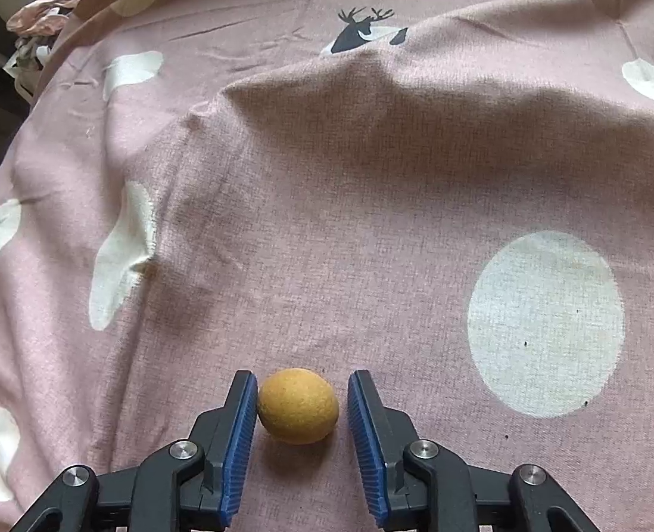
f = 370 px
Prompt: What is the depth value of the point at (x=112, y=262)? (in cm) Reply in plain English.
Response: From where the picture was taken, the point at (x=112, y=262) is about 15.9 centimeters away.

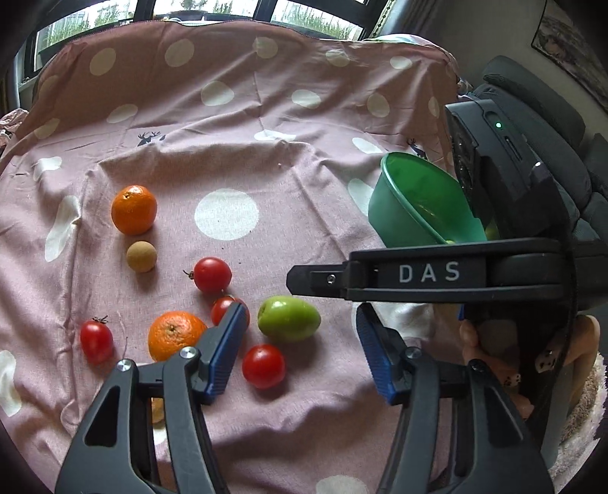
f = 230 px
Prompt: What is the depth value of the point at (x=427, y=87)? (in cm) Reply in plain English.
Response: From where the picture was taken, the point at (x=427, y=87) is about 48.1 centimeters away.

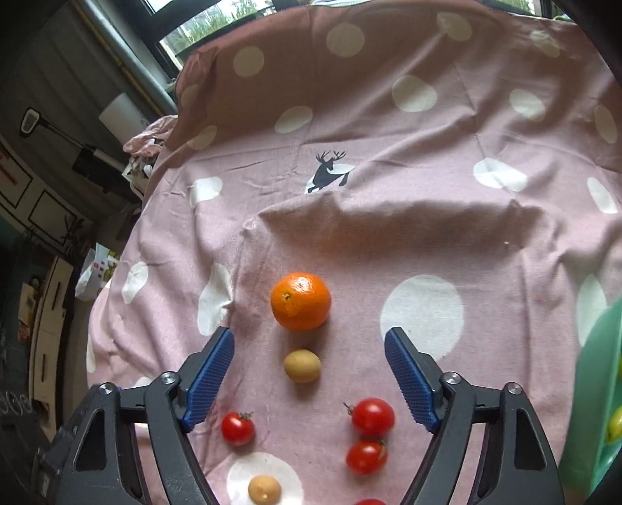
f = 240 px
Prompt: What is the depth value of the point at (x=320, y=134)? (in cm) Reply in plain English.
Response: From where the picture was taken, the point at (x=320, y=134) is about 30.2 centimeters away.

